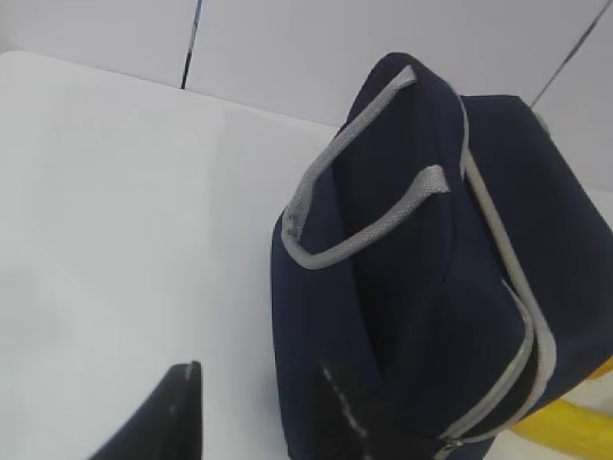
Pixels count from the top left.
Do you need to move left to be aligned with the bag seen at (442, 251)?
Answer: no
